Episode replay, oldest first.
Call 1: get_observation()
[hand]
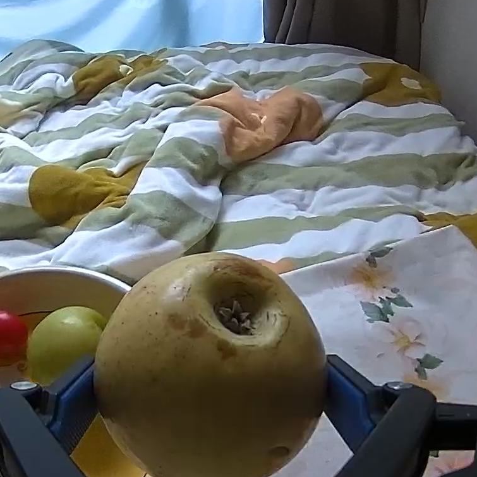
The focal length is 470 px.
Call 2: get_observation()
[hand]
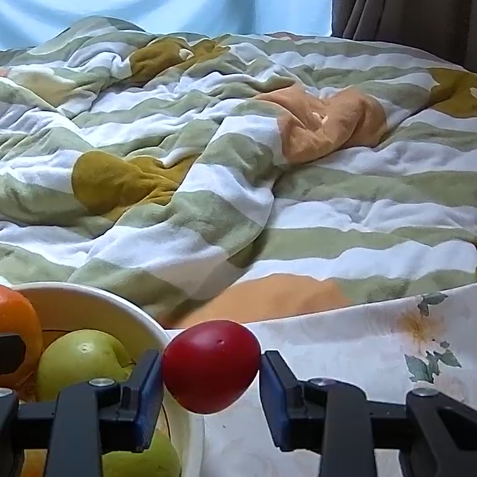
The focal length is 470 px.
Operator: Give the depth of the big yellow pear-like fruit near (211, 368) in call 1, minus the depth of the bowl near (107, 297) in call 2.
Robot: -16.4 cm.
